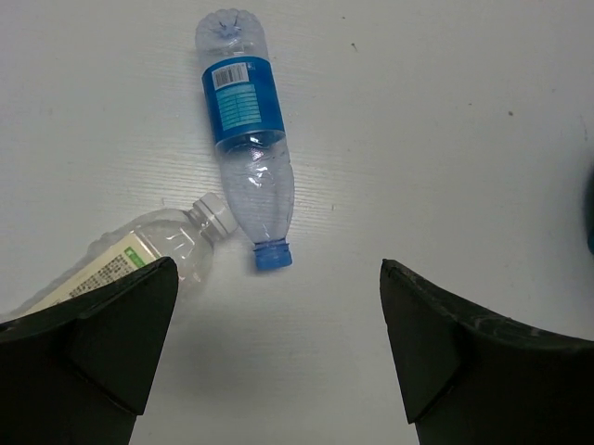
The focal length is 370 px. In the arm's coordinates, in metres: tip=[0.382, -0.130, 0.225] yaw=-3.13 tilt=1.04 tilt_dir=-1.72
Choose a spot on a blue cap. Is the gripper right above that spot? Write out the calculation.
Blue cap: pixel (273, 254)
Where the gripper would land: (232, 270)
Error right in the image ≈ 0.031 m
Error up in the image ≈ 0.014 m
Image right, in the arm's axes = (cos(yaw), sin(yaw)) = (cos(-3.13), sin(-3.13)) = (-1.000, -0.012)
Image up, in the arm's axes = (-sin(yaw), cos(yaw)) = (0.012, -1.000)
Move = error right × image right + error up × image up = 0.031 × (-1.000, -0.012) + 0.014 × (0.012, -1.000) = (-0.031, -0.014) m
Target = tip + move = (0.382, -0.130) + (-0.031, -0.014) = (0.351, -0.144) m
Distance to move = √((-0.031)² + (-0.014)²) = 0.034 m
Lined up (within 0.02 m)? 0.034 ≥ 0.02, so no
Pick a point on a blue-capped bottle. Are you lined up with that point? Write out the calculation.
Blue-capped bottle: pixel (239, 90)
Where the gripper would land: (232, 270)
Error right in the image ≈ -0.003 m
Error up in the image ≈ 0.145 m
Image right, in the arm's axes = (cos(yaw), sin(yaw)) = (cos(-3.13), sin(-3.13)) = (-1.000, -0.012)
Image up, in the arm's axes = (-sin(yaw), cos(yaw)) = (0.012, -1.000)
Move = error right × image right + error up × image up = -0.003 × (-1.000, -0.012) + 0.145 × (0.012, -1.000) = (0.005, -0.145) m
Target = tip + move = (0.382, -0.130) + (0.005, -0.145) = (0.387, -0.275) m
Distance to move = √(0.005² + (-0.145)²) = 0.145 m
Lined up (within 0.02 m)? 0.145 ≥ 0.02, so no
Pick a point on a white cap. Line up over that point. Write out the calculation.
White cap: pixel (209, 206)
Where the gripper would land: (232, 270)
Error right in the image ≈ -0.024 m
Error up in the image ≈ 0.051 m
Image right, in the arm's axes = (cos(yaw), sin(yaw)) = (cos(-3.13), sin(-3.13)) = (-1.000, -0.012)
Image up, in the arm's axes = (-sin(yaw), cos(yaw)) = (0.012, -1.000)
Move = error right × image right + error up × image up = -0.024 × (-1.000, -0.012) + 0.051 × (0.012, -1.000) = (0.025, -0.051) m
Target = tip + move = (0.382, -0.130) + (0.025, -0.051) = (0.407, -0.181) m
Distance to move = √(0.025² + (-0.051)²) = 0.057 m
Already lined up (within 0.02 m)? 0.057 ≥ 0.02, so no
